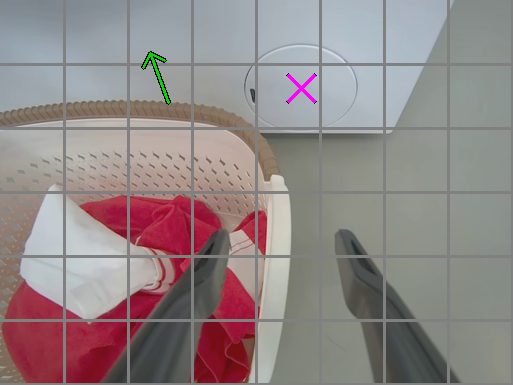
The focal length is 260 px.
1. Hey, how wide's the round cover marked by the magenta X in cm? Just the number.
9.2
